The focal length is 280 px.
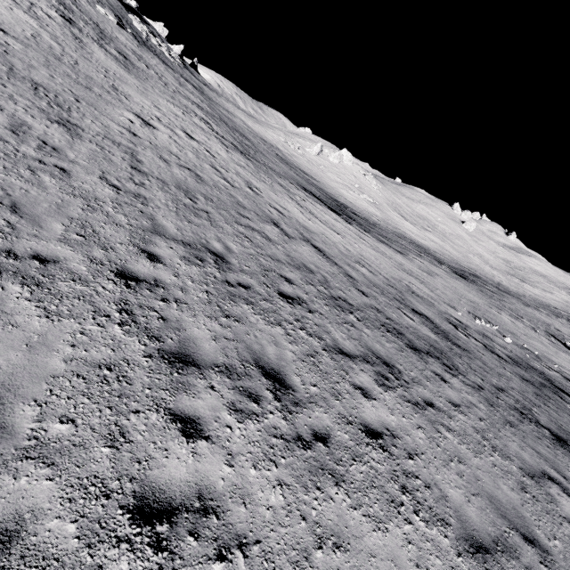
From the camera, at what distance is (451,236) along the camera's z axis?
64.6 meters

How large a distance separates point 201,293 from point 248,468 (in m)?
3.75

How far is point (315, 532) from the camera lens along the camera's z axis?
374 centimetres

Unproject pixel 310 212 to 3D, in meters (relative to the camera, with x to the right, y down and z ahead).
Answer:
(1.71, -4.90, 19.23)

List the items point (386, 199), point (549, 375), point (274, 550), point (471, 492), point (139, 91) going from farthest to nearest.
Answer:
1. point (386, 199)
2. point (139, 91)
3. point (549, 375)
4. point (471, 492)
5. point (274, 550)

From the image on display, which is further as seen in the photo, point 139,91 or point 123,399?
point 139,91

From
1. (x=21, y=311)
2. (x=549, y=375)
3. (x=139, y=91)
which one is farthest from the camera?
(x=139, y=91)

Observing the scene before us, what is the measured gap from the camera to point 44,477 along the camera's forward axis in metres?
2.90

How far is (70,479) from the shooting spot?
299 centimetres

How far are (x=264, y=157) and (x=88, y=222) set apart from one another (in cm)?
2428

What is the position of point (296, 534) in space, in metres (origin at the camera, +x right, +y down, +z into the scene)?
(0.14, 3.16, 3.61)

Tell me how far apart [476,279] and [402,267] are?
25.3 m

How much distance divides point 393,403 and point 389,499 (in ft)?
7.81

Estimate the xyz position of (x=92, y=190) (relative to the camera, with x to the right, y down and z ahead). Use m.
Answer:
(-5.15, -2.53, 7.61)

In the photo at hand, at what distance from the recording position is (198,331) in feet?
18.2

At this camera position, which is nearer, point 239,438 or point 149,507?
point 149,507

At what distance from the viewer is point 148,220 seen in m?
7.83

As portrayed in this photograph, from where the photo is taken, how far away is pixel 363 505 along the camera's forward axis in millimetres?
4367

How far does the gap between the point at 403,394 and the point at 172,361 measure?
5759 millimetres

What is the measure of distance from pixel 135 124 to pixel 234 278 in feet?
37.9

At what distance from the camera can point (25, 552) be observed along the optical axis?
2479 millimetres

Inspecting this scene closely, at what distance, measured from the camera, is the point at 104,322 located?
15.4 ft

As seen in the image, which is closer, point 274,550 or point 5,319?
point 274,550
